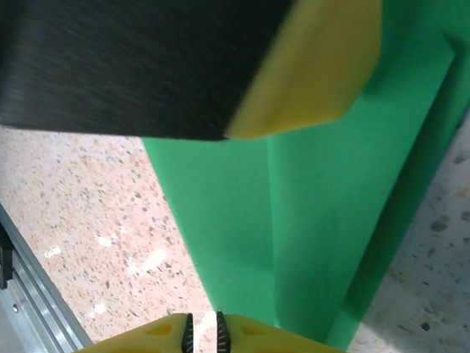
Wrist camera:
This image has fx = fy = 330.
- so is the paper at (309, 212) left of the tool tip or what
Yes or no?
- No.
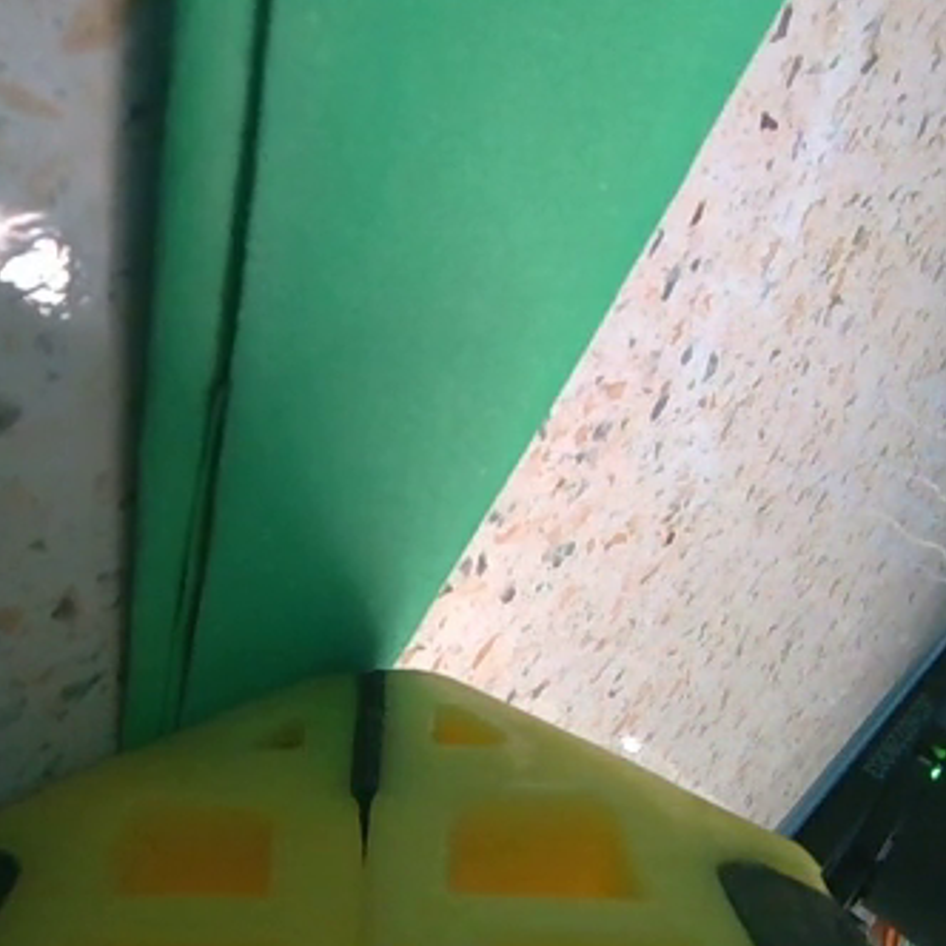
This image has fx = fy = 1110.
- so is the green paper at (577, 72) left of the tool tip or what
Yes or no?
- No.
